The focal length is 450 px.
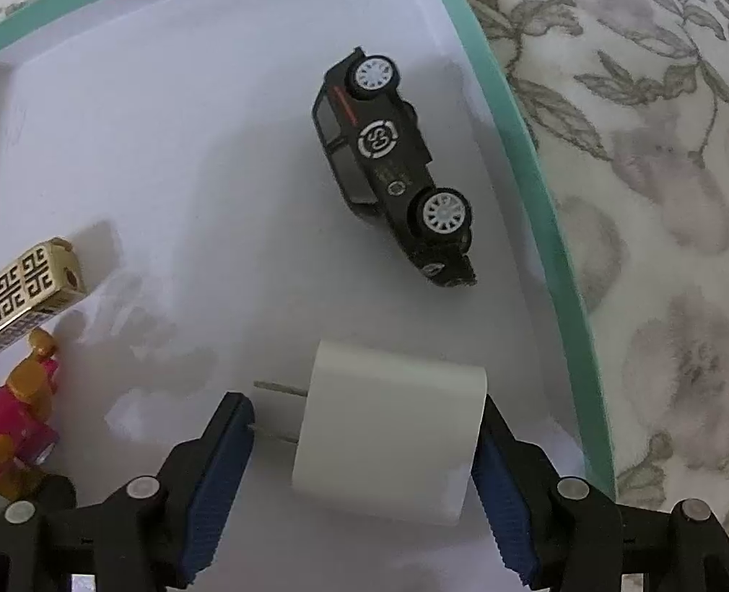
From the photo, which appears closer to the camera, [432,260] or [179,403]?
[432,260]

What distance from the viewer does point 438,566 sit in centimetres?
12.0

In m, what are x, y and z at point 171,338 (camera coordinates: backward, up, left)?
(-0.131, -0.014, 0.061)

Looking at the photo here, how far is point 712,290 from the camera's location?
0.449 ft

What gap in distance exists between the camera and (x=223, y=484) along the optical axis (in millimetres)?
92

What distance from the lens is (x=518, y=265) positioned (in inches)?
5.30

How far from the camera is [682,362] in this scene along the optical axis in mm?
133

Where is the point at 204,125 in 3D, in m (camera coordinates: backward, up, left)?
(-0.143, 0.061, 0.057)

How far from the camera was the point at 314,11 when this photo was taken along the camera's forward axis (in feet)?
0.50

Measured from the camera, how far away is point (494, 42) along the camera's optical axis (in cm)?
15.3

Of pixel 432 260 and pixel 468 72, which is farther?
pixel 468 72

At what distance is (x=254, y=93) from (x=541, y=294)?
11.9cm

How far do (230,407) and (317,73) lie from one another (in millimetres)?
117

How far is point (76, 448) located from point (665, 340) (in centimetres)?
21.2

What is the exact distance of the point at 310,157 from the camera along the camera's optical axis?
0.14 meters

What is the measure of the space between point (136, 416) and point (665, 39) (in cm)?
28.4
